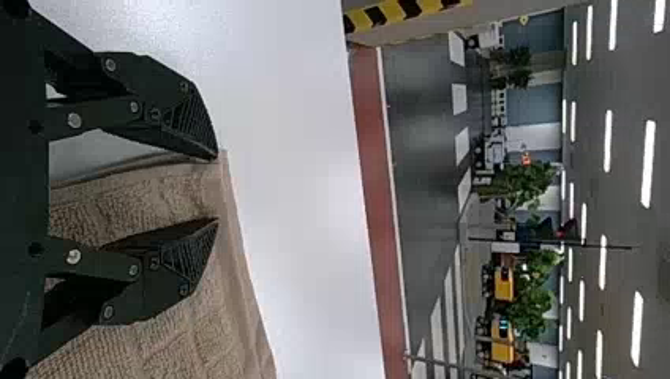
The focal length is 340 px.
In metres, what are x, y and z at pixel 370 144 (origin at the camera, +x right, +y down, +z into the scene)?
(0.272, -0.337, 2.647)

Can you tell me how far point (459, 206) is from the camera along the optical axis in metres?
6.433

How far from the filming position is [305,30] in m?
0.311

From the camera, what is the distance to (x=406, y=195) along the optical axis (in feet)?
11.426

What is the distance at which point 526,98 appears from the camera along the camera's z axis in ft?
38.949

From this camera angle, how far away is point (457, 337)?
5.959m

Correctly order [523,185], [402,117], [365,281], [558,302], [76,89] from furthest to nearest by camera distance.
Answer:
[558,302] > [523,185] > [402,117] > [365,281] > [76,89]

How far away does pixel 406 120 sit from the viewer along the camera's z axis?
3543 mm

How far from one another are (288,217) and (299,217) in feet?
0.053

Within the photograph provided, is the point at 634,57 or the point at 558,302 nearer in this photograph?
the point at 634,57

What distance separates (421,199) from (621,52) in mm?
5232

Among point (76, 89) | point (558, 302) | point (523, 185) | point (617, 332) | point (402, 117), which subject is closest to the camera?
point (76, 89)

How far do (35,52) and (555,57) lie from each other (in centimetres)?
1388.1

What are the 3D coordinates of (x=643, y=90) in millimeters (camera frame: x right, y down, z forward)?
(4681, -1479, 5141)

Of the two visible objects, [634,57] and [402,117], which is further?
[634,57]

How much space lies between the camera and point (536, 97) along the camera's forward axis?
38.454 ft

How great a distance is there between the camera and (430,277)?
4319mm

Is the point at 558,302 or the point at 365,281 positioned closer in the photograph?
the point at 365,281

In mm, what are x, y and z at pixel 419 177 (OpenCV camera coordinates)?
(965, -120, 3926)

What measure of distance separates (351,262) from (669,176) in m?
5.833

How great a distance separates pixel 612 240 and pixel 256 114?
8.519 m

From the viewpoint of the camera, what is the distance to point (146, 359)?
171 mm

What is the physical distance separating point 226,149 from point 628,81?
7.724m
